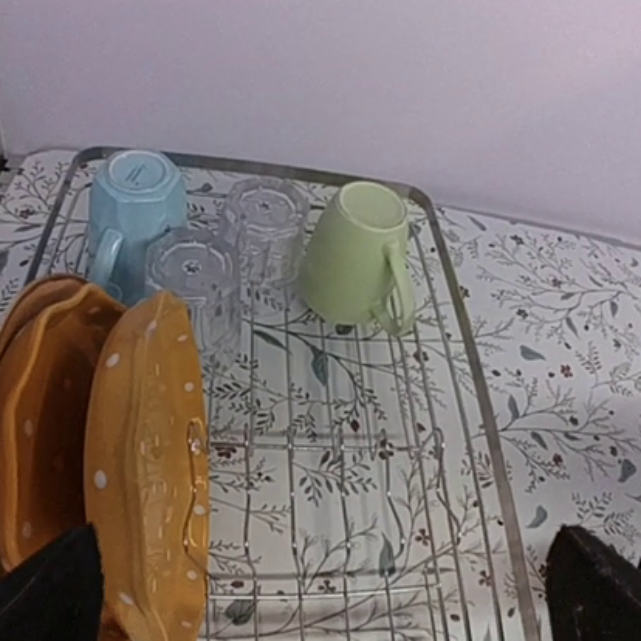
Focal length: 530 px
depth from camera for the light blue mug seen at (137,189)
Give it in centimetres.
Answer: 34.2
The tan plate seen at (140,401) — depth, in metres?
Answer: 0.190
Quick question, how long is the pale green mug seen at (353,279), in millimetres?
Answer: 121
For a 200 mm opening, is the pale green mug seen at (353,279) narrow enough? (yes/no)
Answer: Yes.
